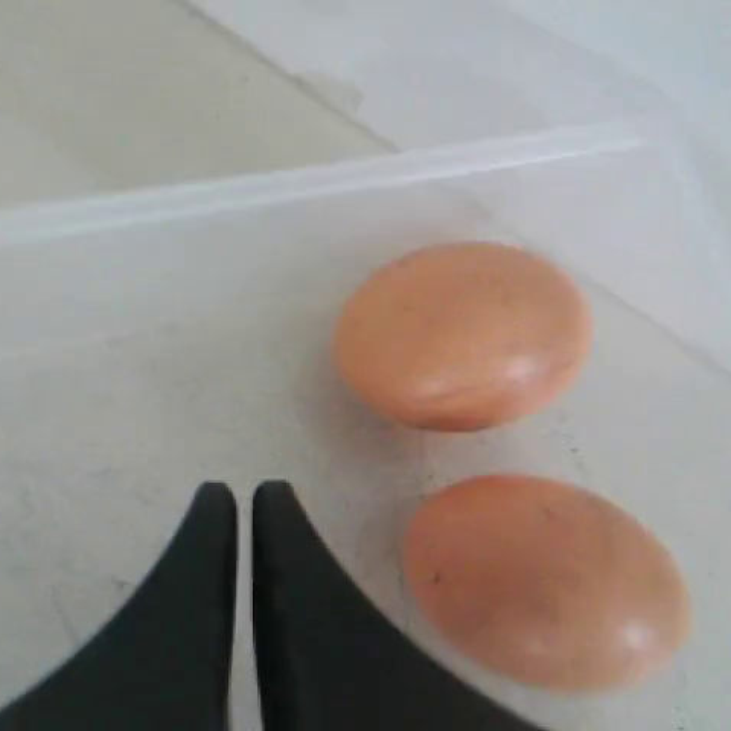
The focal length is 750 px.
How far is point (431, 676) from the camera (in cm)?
6.8
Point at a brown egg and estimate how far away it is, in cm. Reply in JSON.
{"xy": [462, 335], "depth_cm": 15.9}
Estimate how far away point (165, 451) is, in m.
0.185
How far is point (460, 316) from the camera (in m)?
0.161
